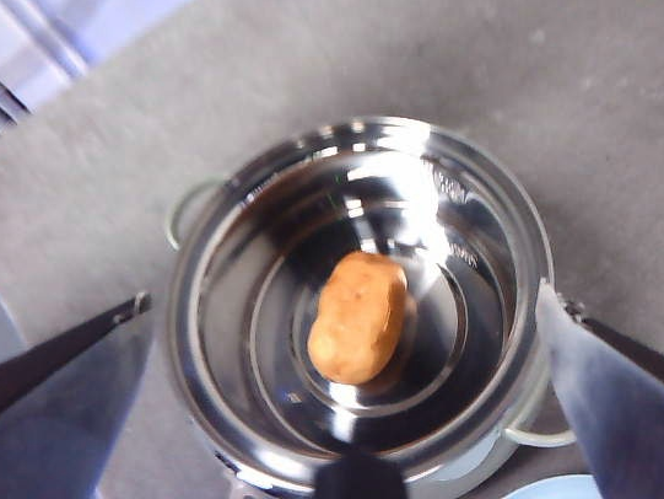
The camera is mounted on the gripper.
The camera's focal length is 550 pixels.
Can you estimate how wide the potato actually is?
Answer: Best guess: 2.2 in.
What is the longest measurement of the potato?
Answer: Roughly 3.4 in.
